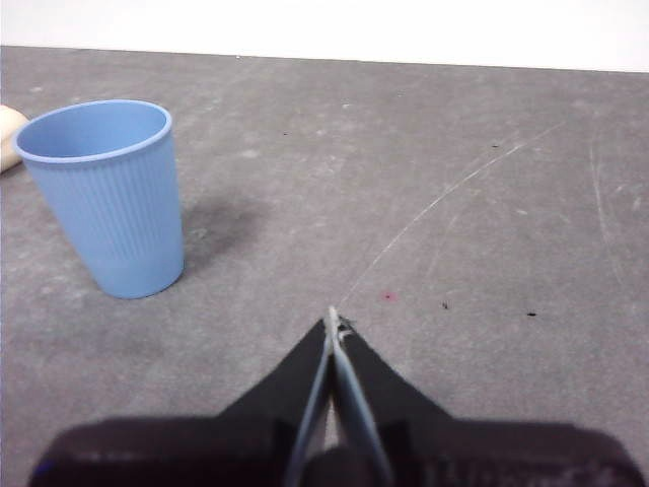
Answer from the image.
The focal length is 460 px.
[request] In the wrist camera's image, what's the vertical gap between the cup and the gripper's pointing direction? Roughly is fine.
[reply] Up 7 mm
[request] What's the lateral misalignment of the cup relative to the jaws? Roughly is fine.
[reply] Left 118 mm
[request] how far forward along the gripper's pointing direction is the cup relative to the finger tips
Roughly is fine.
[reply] Roughly 118 mm
